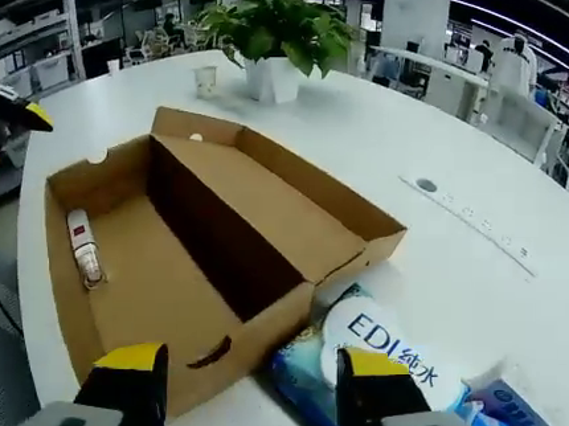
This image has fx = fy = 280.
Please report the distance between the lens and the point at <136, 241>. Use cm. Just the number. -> 29.3
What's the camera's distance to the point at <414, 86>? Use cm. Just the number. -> 371.1
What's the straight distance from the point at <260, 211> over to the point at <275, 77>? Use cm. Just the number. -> 51.8
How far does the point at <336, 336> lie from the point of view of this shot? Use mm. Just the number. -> 167
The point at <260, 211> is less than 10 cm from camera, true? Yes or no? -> no
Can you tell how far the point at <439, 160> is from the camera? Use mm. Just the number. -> 525
